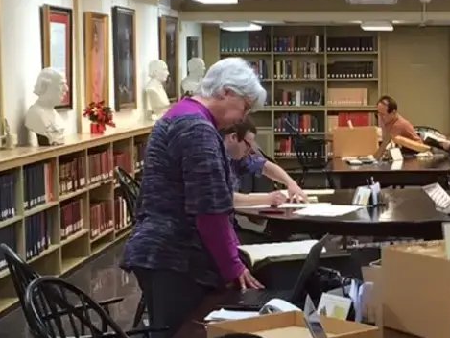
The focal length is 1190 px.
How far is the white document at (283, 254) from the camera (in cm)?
498.0
